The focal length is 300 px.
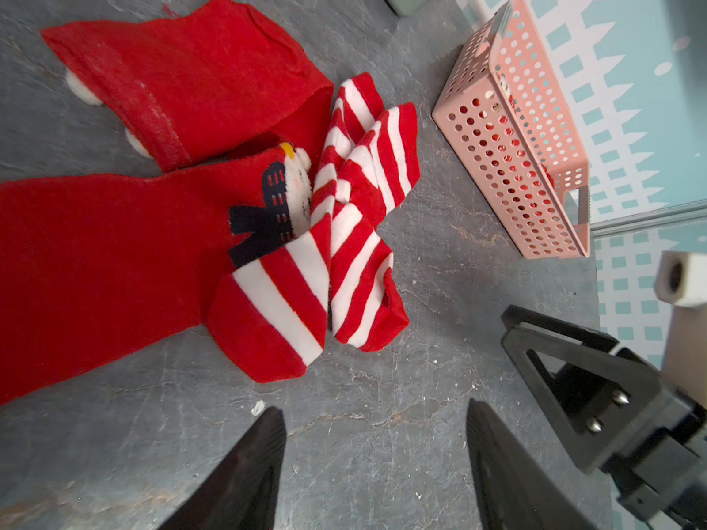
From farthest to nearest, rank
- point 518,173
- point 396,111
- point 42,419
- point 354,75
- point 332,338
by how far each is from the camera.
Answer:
point 518,173 > point 354,75 > point 396,111 > point 332,338 > point 42,419

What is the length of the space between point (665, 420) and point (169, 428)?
0.832 ft

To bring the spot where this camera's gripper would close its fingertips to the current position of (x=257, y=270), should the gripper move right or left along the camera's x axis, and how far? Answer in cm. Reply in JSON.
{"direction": "left", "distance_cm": 5.6}

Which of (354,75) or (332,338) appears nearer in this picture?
(332,338)

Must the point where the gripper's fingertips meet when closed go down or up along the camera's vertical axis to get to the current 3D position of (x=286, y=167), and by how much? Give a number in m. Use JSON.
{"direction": "up", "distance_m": 0.100}

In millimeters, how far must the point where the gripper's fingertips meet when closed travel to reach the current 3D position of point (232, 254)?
117

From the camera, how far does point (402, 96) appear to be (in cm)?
31.4

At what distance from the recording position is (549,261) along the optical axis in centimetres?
52.1

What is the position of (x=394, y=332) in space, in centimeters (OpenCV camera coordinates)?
(3.4, 5.0, 23.5)

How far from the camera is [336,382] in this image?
218 mm

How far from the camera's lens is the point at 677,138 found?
1.774 feet

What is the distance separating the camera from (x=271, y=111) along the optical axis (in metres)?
0.189

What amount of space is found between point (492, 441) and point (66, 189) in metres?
0.186

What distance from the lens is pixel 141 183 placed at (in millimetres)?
144

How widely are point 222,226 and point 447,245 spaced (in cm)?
24.2

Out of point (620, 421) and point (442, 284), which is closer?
point (620, 421)

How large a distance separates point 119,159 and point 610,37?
2.212 feet

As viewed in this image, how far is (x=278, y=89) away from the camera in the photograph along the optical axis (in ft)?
0.634

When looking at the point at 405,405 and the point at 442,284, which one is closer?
the point at 405,405

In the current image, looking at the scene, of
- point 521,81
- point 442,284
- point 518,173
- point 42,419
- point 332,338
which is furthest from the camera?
point 521,81

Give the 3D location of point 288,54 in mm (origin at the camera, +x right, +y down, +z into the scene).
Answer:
(-43, -133, 201)

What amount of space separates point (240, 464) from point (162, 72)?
0.178 m

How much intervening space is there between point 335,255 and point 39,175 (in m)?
0.144

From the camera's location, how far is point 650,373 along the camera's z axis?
14.9 cm

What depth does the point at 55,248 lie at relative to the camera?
0.135 m

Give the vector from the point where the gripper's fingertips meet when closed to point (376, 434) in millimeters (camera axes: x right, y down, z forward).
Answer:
(12, 75, 136)

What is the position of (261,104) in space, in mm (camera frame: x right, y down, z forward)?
(-56, -94, 187)
